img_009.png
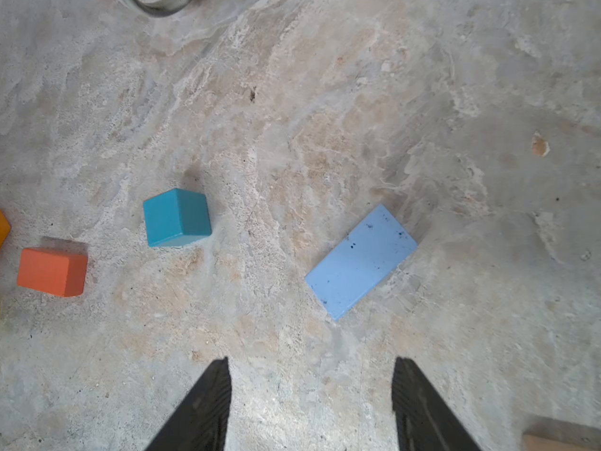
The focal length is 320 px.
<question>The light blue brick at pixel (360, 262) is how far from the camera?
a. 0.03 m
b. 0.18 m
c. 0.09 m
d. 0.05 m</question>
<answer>b</answer>
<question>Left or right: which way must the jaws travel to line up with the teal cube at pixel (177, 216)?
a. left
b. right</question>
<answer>a</answer>
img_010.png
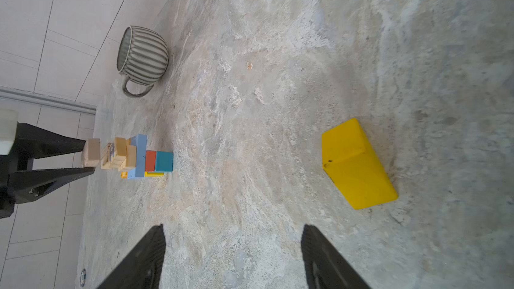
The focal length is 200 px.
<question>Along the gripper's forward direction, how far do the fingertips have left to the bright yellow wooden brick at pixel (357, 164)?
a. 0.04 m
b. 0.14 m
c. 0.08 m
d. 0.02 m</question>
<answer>a</answer>
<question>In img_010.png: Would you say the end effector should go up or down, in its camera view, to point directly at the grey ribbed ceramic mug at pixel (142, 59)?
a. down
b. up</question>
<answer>b</answer>
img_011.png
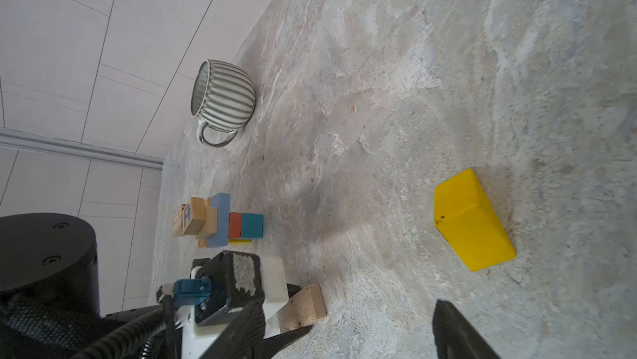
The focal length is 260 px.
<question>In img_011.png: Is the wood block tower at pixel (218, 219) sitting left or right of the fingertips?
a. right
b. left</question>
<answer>b</answer>
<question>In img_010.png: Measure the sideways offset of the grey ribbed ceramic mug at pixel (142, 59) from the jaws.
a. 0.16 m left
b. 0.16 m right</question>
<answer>a</answer>
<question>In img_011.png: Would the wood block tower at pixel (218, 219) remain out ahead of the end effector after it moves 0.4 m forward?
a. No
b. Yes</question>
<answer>a</answer>
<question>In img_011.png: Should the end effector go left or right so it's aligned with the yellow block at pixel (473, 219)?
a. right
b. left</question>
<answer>a</answer>
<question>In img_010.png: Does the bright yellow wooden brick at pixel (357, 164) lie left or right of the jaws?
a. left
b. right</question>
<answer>b</answer>
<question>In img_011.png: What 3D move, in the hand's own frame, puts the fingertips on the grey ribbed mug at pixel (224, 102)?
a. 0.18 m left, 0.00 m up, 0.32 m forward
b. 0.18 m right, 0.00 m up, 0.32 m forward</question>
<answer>a</answer>
